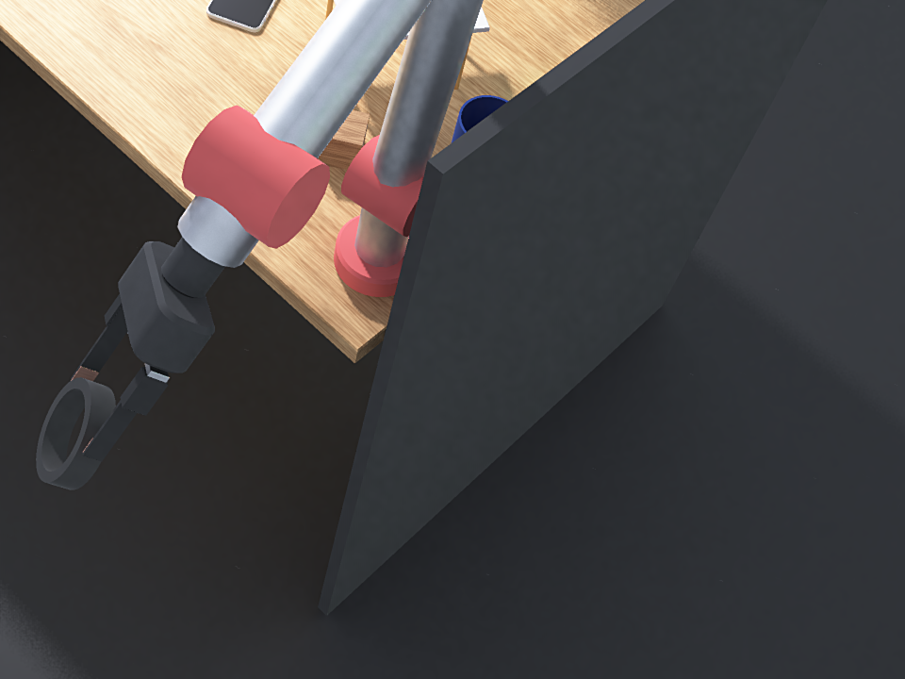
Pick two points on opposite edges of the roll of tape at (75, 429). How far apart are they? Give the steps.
True size: about 9.5 cm
Opposite edges: (60, 487), (88, 380)
Size in the image = sqrt((88 - 60)^2 + (487 - 380)^2) = 111 px
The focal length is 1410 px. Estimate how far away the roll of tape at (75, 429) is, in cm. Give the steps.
Depth = focal length * true size / size in the image = 1410 * 9.5 / 111 = 120.7 cm
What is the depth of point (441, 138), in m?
1.842
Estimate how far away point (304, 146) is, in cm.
112.4
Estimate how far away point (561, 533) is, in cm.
238.6
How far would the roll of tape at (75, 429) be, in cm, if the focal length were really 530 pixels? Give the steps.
Depth = focal length * true size / size in the image = 530 * 9.5 / 111 = 45.4 cm
